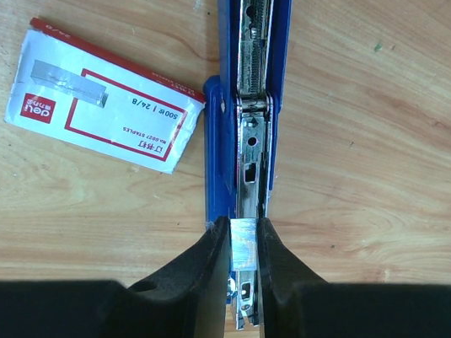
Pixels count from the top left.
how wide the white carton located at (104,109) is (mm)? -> 40
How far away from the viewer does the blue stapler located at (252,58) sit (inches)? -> 4.9
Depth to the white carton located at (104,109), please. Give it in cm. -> 13.1
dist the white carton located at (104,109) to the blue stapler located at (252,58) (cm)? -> 6.3
